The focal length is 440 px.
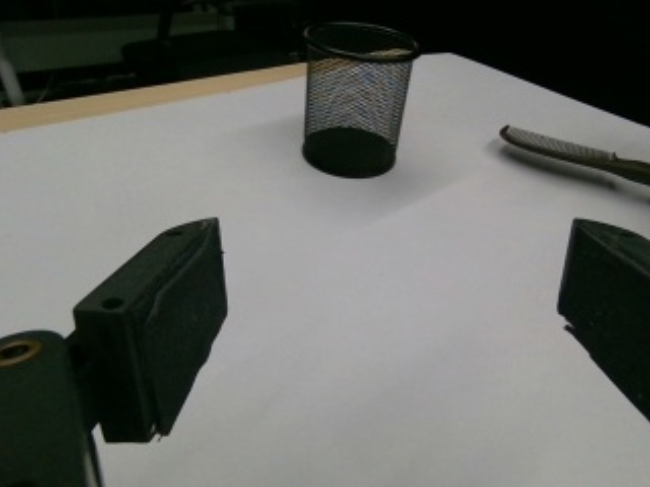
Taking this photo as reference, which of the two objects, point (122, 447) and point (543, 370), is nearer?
point (122, 447)

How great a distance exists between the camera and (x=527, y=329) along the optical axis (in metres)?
0.247

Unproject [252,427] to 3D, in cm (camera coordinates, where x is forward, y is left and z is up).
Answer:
(19.6, 3.1, -8.0)

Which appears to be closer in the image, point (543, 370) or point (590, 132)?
point (543, 370)

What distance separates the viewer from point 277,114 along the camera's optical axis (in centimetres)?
44.8

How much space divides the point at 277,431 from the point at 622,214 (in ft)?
1.103

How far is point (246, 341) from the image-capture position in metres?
0.231

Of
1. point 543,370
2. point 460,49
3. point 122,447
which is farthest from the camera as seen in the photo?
point 460,49

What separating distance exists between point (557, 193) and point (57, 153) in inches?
16.24

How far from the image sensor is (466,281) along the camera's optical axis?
0.276 meters

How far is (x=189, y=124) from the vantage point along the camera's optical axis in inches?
16.40

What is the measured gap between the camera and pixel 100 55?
60.48 inches

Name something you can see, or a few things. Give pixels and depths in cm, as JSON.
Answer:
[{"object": "comb", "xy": [563, 151], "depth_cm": 38.9}, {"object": "cup", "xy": [358, 96], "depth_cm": 32.0}]

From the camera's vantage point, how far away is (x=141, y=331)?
7.0 cm

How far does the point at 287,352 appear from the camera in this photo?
227 mm

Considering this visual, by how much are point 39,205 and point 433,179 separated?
290 millimetres

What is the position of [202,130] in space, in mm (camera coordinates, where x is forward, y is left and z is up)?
(409, 109, 102)

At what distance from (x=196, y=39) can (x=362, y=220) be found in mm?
1174
